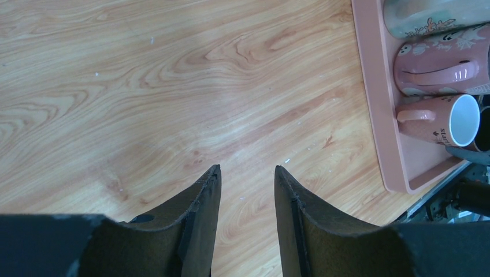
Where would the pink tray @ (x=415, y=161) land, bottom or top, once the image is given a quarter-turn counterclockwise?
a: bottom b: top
b
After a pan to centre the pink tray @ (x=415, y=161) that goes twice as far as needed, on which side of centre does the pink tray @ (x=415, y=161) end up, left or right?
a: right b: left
b
